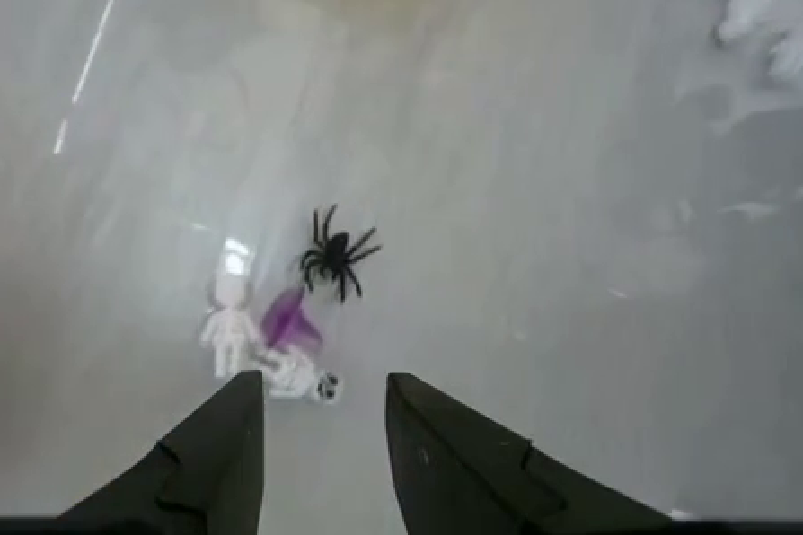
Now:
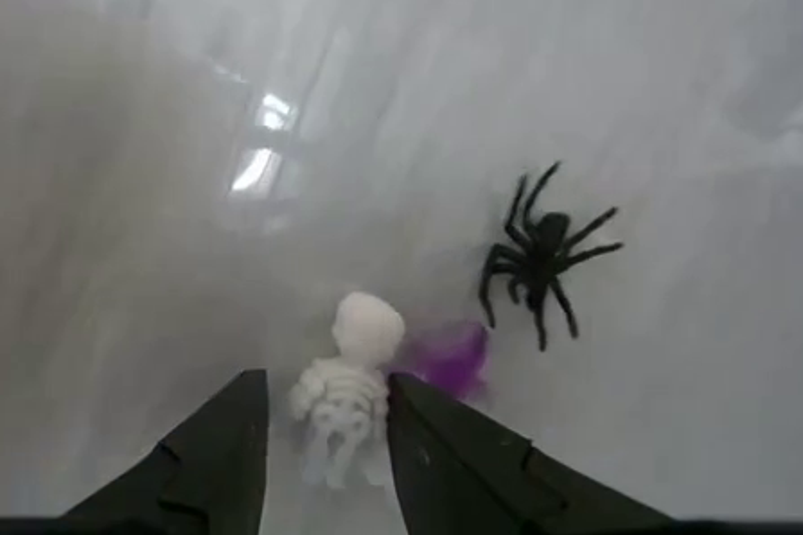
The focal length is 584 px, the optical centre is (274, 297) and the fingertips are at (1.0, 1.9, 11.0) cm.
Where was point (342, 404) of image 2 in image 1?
[226, 331]
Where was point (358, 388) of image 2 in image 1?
[234, 321]
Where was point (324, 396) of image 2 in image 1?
[216, 329]
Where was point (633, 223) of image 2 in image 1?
[387, 233]
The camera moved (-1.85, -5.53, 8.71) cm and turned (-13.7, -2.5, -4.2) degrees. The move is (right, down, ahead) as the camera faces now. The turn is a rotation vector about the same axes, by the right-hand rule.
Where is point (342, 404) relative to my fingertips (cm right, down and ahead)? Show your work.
In image 1: (226, 331)
Lens distortion: small
With the camera's turn undone = (226, 331) rotated by (13.7, 2.5, 4.2) degrees = (254, 188)
Shift in y = 188 − 404 = -216 px
Pixels from centre = 188 − 297 = -109 px
Depth = (focal length × move down − pixels from centre × move ahead) ÷ shift = (584 × (-5.53) − (-109) × 8.71) ÷ (-216) = (-3229.52 − (-949.39)) ÷ (-216) = -2280.13 ÷ (-216) = 10.6 cm
Right of the camera = (x − centre x) × depth ÷ focal length = (342 − 274) × 10.6 ÷ 584 = 1.2 cm
Down from the camera = (y − centre y) × depth ÷ focal length = (404 − 297) × 10.6 ÷ 584 = 1.9 cm
Offset = (right, down, depth) − fingertips = (1.2, 1.9, 10.6) − (1.0, 1.9, 11.0) = (0.2, 0.0, -0.4) cm
Between the fingers? yes
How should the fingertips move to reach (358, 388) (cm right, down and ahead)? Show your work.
In image 1: (234, 321)
Lens distortion: small
With the camera's turn undone = (234, 321) rotated by (13.7, 2.5, 4.2) degrees = (263, 178)
Shift in y = 178 − 388 = -210 px
Pixels from centre = 178 − 297 = -119 px
Depth = (focal length × move down − pixels from centre × move ahead) ÷ shift = (584 × (-5.53) − (-119) × 8.71) ÷ (-210) = (-3229.52 − (-1036.49)) ÷ (-210) = -2193.03 ÷ (-210) = 10.4 cm
Right of the camera = (x − centre x) × depth ÷ focal length = (358 − 274) × 10.4 ÷ 584 = 1.5 cm
Down from the camera = (y − centre y) × depth ÷ focal length = (388 − 297) × 10.4 ÷ 584 = 1.6 cm
Offset = (right, down, depth) − fingertips = (1.5, 1.6, 10.4) − (1.0, 1.9, 11.0) = (0.5, -0.3, -0.6) cm
Between the fingers? yes
